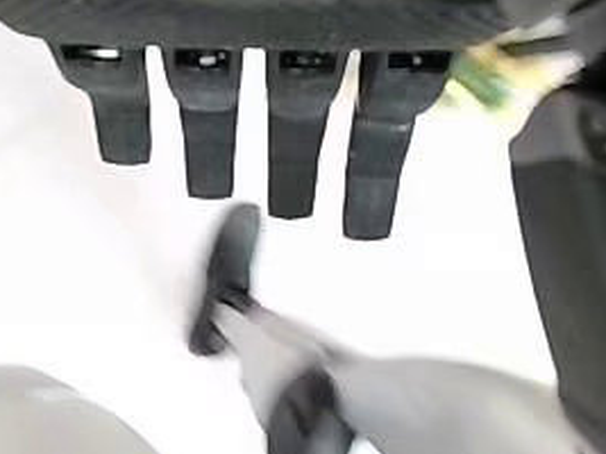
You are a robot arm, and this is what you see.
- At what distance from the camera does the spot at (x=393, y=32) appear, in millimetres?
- I'd estimate 81 millimetres.
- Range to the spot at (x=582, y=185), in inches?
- Close to 3.1 inches.
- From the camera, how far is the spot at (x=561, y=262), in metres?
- Roughly 0.088 metres from the viewpoint.
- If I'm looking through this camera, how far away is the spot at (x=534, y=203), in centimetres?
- The depth is 8.8 centimetres.
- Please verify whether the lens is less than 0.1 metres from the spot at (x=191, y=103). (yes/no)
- No
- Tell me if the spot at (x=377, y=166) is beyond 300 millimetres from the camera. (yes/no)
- No
